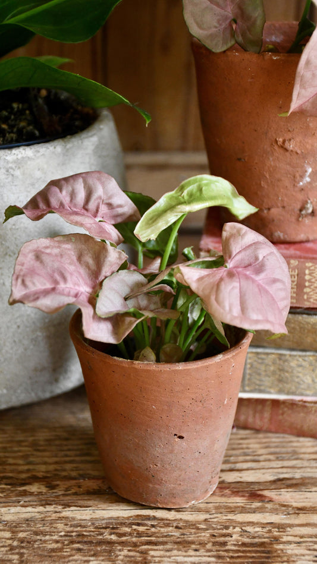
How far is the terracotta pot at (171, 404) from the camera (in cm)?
89.9
